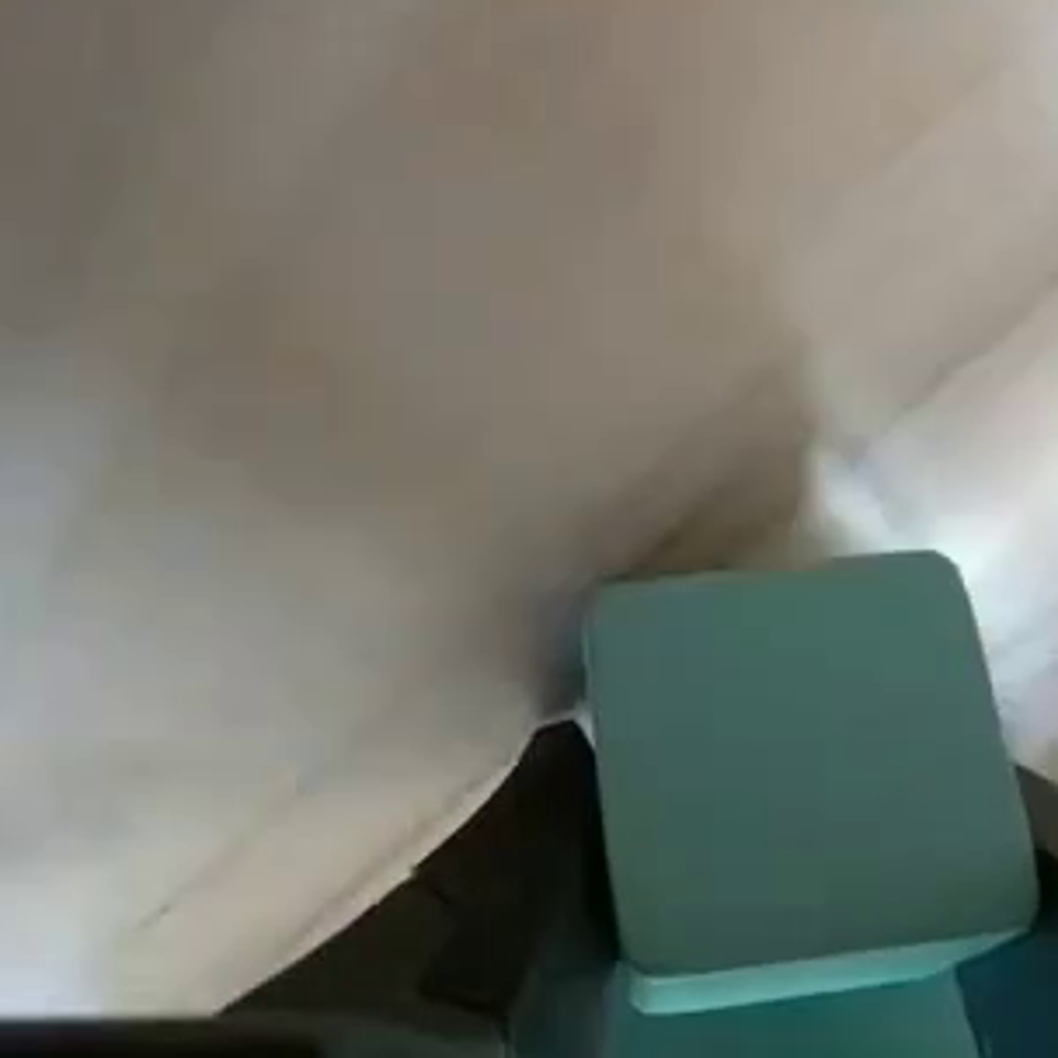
In reality, the teal block seen at <816, 826> is 3.0 centimetres wide.
